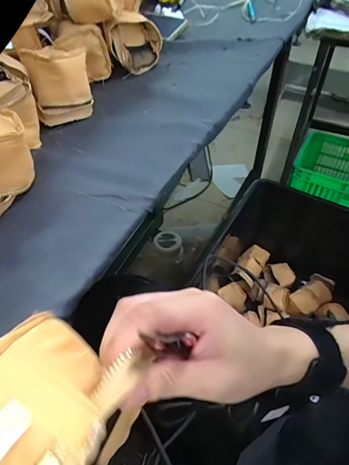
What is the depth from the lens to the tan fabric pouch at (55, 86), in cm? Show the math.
Edges: (51, 46), (51, 126)
Actual span across the line of sight ≈ 10.4 cm
Span in the image = 126 - 46 = 80 px
Focal length ≈ 340 px
Depth = focal length * actual span / span in the image = 340 * 10.4 / 80 = 44.2 cm
